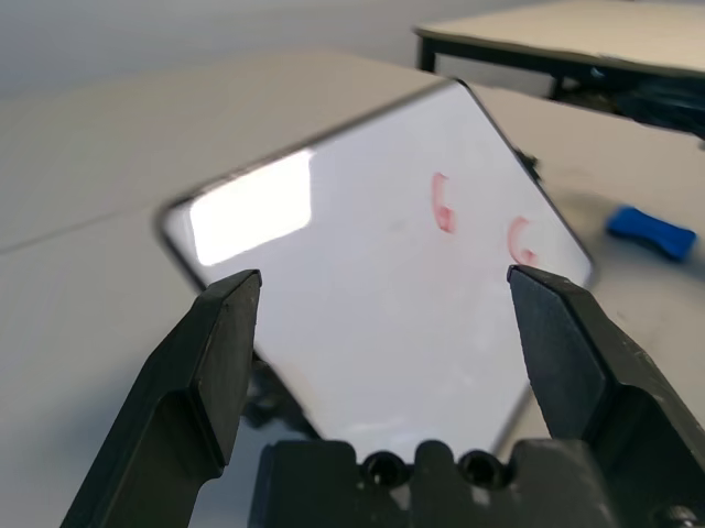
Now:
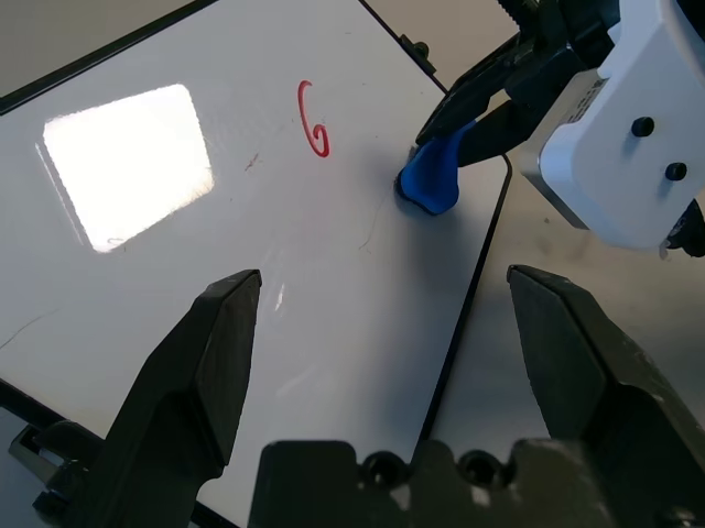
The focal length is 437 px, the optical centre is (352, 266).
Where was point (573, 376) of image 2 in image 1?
on the gripper
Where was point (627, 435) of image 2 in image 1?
on the gripper
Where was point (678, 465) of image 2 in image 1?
on the gripper
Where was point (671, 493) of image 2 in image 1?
on the gripper
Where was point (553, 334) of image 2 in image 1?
on the gripper
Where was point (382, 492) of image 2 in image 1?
on the gripper
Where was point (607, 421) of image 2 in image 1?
on the gripper
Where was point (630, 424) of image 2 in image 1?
on the gripper
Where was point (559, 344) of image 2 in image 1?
on the gripper
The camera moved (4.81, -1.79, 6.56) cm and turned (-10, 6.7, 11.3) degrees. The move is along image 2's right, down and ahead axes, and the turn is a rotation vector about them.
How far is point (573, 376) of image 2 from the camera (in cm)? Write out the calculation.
Match in image 1: it moves with the camera, so can't triangulate
Depth by eye ≈ 8.6 cm
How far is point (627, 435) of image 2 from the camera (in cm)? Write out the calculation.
Match in image 1: it moves with the camera, so can't triangulate
Depth by eye ≈ 7.5 cm
